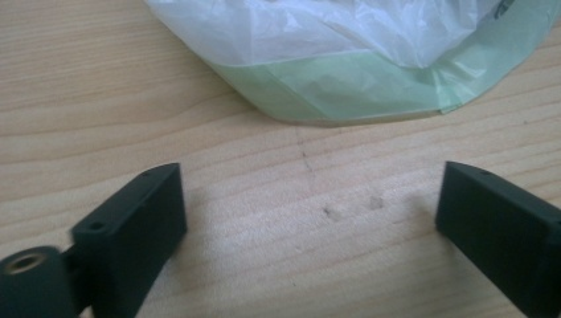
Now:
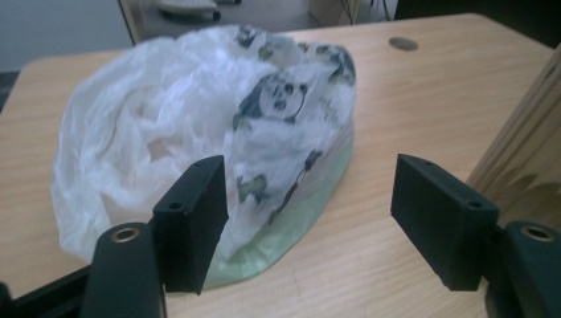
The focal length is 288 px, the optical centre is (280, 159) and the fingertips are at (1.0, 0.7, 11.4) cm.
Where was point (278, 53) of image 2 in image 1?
out of view
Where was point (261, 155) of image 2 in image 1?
out of view
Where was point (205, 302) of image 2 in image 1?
[379, 138]
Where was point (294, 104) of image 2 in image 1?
out of view
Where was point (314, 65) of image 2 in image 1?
out of view
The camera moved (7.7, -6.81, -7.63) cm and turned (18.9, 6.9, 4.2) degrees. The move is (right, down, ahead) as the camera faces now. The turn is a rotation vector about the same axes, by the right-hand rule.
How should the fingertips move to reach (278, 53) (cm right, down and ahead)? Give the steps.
In image 1: out of view, so can't triangulate
Depth ≈ 31.0 cm
Right of the camera = (x − centre x) × depth / focal length = (278 − 280) × 31.0 / 288 = -0.2 cm
Down from the camera = (y − centre y) × depth / focal length = (53 − 159) × 31.0 / 288 = -11.4 cm
Offset = (right, down, depth) − fingertips = (-0.2, -11.4, 31.0) − (1.0, 0.7, 11.4) = (-1.2, -12.1, 19.6) cm
Between the fingers? no
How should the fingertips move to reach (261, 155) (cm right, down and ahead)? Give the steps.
In image 1: out of view, so can't triangulate
Depth ≈ 20.8 cm
Right of the camera = (x − centre x) × depth / focal length = (261 − 280) × 20.8 / 288 = -1.4 cm
Down from the camera = (y − centre y) × depth / focal length = (155 − 159) × 20.8 / 288 = -0.3 cm
Offset = (right, down, depth) − fingertips = (-1.4, -0.3, 20.8) − (1.0, 0.7, 11.4) = (-2.4, -1.0, 9.4) cm
Between the fingers? no
